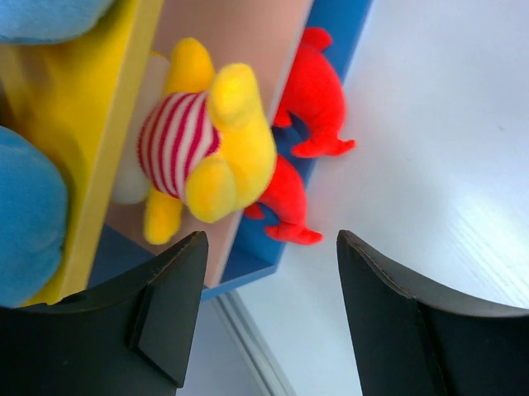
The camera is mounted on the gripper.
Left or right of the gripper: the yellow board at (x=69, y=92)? left
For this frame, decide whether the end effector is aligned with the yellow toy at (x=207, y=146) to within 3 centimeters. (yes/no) no
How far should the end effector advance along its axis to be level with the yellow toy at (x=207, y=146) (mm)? roughly 77 millimeters
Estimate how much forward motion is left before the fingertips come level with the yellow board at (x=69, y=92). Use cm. roughly 6 centimeters
